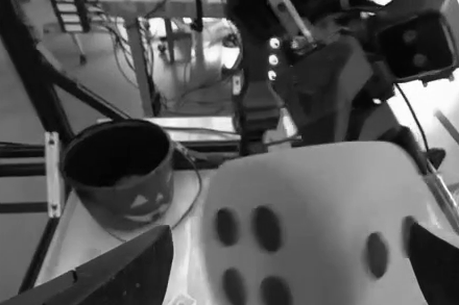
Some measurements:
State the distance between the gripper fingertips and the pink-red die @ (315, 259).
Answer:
0.014 m
